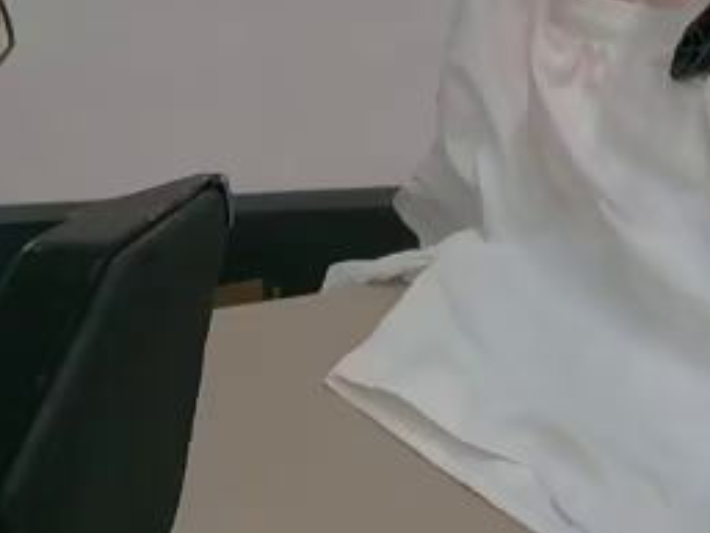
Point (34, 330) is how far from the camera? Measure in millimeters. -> Somewhere near 75 millimeters.
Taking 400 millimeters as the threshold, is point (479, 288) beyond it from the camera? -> Yes
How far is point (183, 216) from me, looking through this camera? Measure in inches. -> The depth is 3.7 inches.
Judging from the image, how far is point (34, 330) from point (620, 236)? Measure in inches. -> It's about 21.1 inches.
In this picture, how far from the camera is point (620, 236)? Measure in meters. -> Point (620, 236) sits about 0.583 meters away.
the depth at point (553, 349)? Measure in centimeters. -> It's 59.9 centimeters away.
